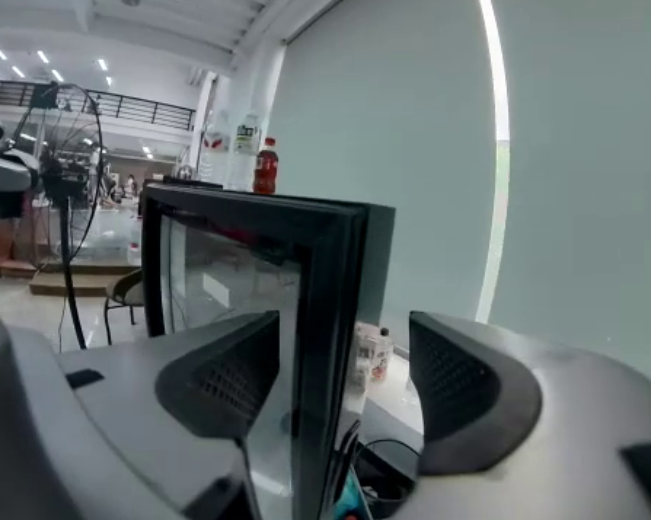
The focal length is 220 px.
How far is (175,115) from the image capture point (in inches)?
203.16

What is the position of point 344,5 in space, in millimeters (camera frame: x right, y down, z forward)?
(91, -1726, 884)

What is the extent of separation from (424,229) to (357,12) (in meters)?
1.413

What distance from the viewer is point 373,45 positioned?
0.791 m

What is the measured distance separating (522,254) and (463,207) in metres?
0.240

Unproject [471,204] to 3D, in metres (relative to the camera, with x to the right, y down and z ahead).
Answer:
(0.480, -0.165, 0.620)

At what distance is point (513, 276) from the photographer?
1.787 ft

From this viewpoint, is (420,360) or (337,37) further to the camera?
(337,37)

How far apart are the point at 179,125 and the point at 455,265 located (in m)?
7.920

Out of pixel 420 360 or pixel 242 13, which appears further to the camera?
pixel 242 13

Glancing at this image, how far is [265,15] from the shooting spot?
4.048ft

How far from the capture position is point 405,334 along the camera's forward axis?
0.882 metres

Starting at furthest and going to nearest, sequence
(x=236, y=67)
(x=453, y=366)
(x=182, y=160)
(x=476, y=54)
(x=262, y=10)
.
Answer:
(x=182, y=160) > (x=236, y=67) > (x=262, y=10) > (x=476, y=54) > (x=453, y=366)

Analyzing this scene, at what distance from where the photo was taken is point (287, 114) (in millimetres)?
1472

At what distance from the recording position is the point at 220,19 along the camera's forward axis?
1.380 m

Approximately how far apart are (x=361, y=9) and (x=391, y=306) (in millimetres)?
1708

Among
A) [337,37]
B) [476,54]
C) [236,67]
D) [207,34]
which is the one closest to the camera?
[476,54]

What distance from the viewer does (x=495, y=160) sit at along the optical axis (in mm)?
527

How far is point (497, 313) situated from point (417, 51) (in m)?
1.089

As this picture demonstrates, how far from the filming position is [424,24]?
0.560 metres

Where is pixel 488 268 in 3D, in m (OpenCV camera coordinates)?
(0.511, 0.050, 0.603)

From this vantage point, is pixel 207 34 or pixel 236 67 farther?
pixel 236 67

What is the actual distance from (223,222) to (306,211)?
62 mm
